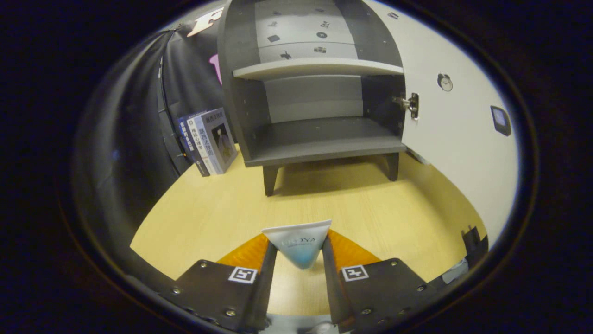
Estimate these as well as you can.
(1) Pixel (408, 126) — depth?
Solution: 235 millimeters.
(2) Which is closer: pixel (280, 123), pixel (355, 257)?
Solution: Pixel (355, 257).
(3) Pixel (406, 189) vs pixel (187, 183): is the first one farther from the camera? Answer yes or no.
Solution: No.
